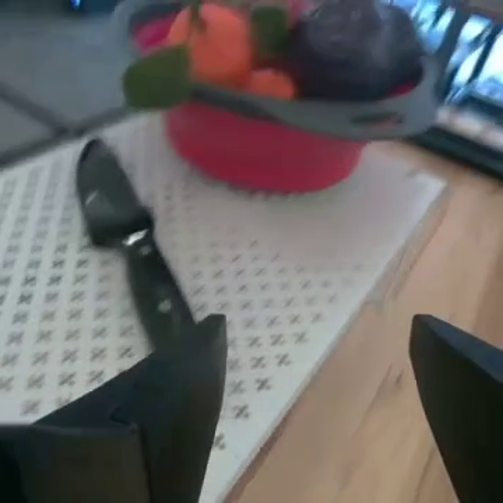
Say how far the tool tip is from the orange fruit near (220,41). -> 0.170 m
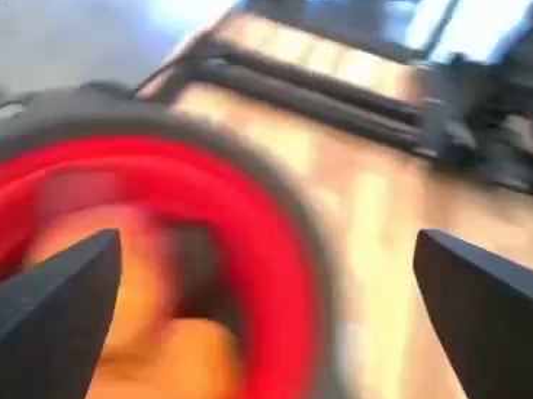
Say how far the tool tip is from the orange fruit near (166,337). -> 0.134 m
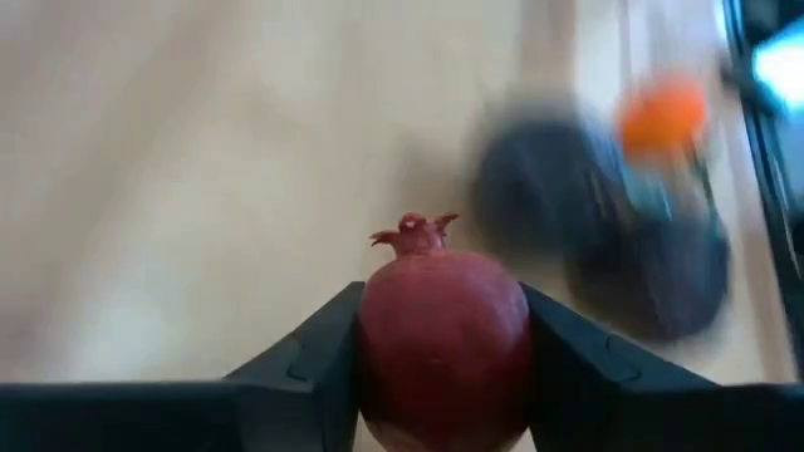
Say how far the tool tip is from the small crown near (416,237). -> 0.023 m
